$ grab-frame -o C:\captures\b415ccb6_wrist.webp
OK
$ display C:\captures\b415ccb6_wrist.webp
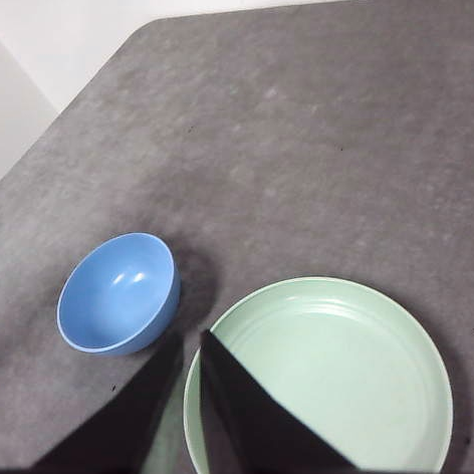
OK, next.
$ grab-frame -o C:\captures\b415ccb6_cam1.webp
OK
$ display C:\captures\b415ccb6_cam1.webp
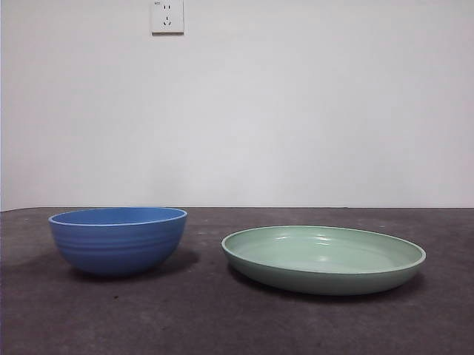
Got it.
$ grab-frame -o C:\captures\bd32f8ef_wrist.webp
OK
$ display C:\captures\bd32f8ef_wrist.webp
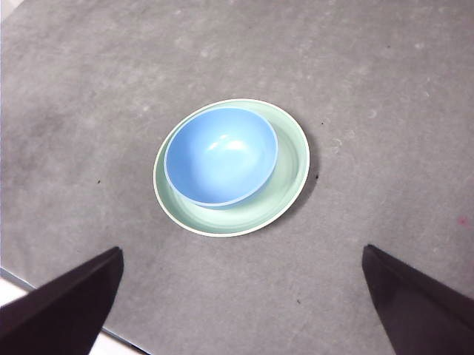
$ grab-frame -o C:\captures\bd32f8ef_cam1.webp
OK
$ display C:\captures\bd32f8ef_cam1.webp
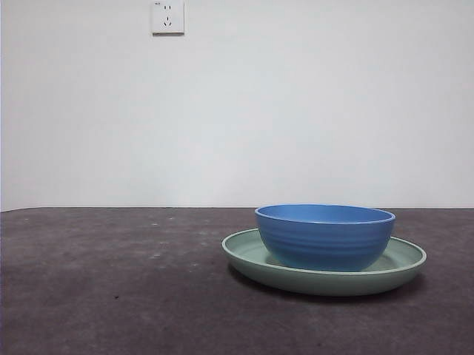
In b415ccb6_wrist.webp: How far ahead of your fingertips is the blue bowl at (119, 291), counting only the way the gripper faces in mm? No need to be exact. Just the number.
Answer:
353
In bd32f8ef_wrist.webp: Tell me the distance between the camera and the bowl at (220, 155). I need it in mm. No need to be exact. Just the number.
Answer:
454
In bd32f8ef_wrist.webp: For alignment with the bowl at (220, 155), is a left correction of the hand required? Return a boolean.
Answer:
True
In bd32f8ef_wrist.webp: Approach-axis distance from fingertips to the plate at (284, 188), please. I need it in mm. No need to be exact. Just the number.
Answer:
277
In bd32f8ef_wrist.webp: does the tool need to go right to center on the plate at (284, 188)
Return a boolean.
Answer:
True
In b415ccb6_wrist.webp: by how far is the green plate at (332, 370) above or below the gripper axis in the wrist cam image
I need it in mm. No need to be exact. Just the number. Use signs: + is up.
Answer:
-159
